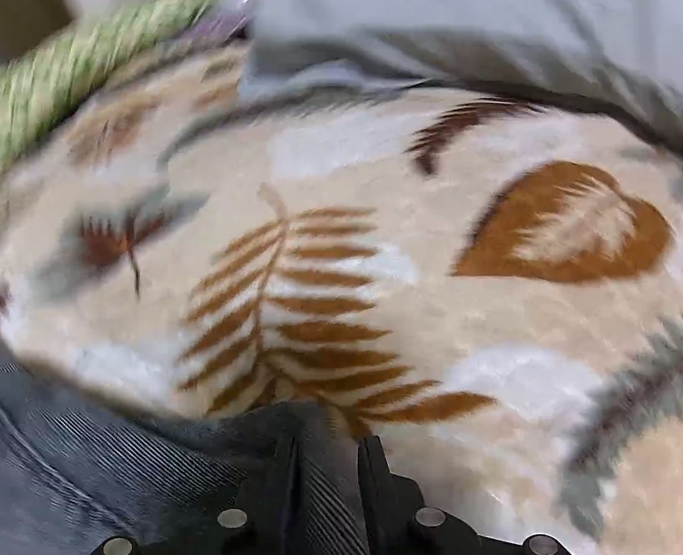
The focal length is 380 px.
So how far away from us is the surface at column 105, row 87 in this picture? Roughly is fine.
47 centimeters or so.
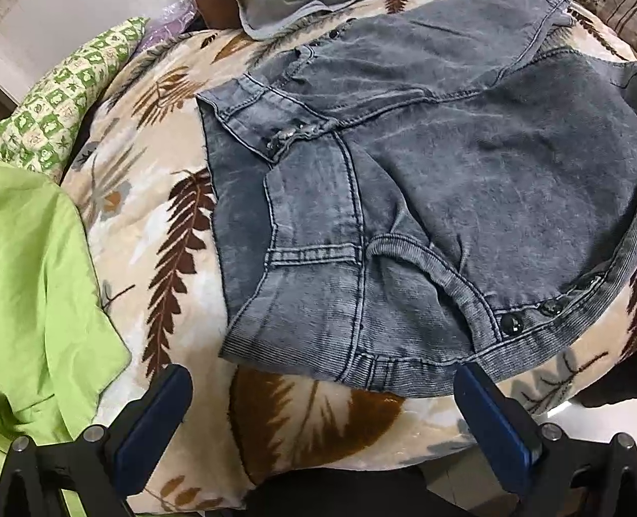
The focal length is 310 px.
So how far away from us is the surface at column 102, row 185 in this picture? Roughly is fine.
34 centimeters or so.
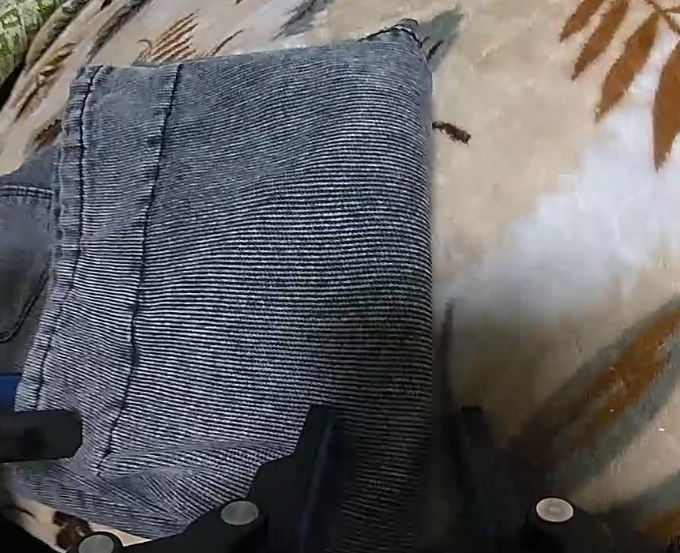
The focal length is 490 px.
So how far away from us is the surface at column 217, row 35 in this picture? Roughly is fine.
31 centimeters or so.
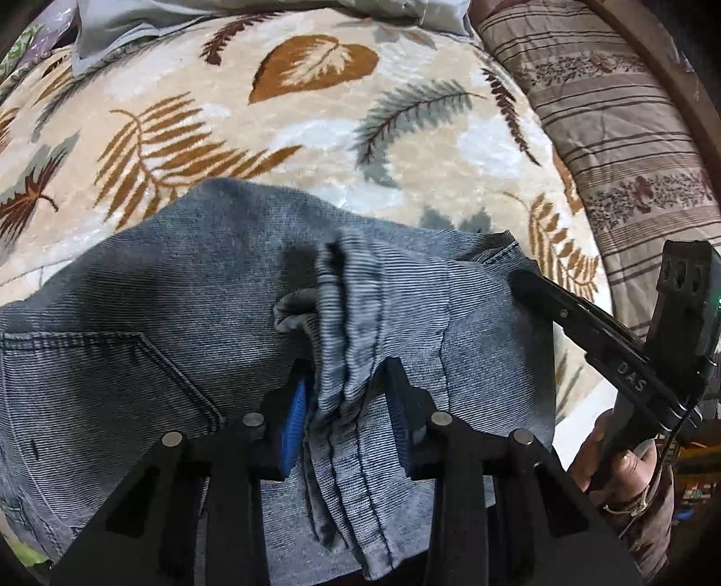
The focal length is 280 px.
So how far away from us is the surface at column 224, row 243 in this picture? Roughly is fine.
13 centimeters or so.
